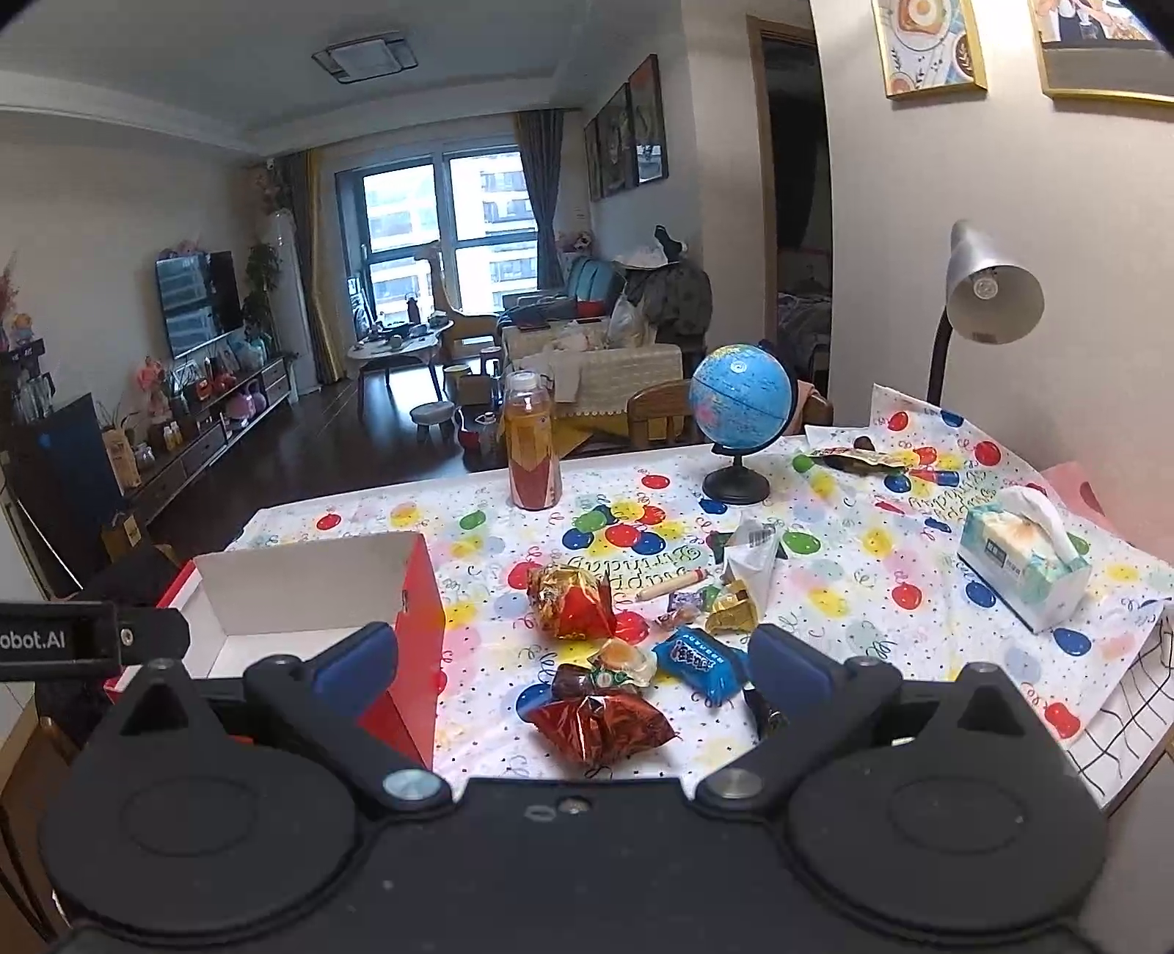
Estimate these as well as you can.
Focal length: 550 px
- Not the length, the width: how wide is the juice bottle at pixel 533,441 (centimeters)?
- 6.5 centimeters
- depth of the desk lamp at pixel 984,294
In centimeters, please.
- 50.9 centimeters
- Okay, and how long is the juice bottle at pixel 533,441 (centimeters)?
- 19.0 centimeters
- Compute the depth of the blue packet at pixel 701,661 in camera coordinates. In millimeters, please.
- 429 millimeters
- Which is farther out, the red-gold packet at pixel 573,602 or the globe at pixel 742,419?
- The globe
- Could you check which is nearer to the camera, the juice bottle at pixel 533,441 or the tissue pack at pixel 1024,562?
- The tissue pack
